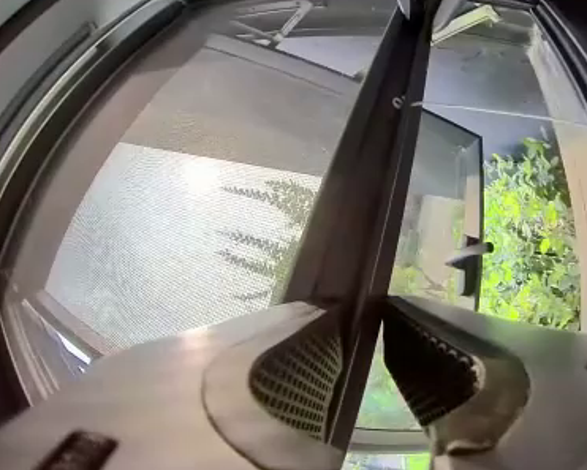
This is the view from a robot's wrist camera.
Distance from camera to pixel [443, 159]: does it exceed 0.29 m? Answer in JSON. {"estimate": true}
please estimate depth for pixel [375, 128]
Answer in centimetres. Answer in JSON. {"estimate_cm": 12.0}
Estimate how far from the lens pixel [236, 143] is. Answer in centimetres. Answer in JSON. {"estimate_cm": 46.0}
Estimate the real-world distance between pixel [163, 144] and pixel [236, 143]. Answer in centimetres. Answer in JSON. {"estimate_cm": 14.6}
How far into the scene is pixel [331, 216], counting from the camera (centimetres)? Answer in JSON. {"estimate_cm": 11.7}
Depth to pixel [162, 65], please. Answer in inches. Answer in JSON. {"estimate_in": 17.7}
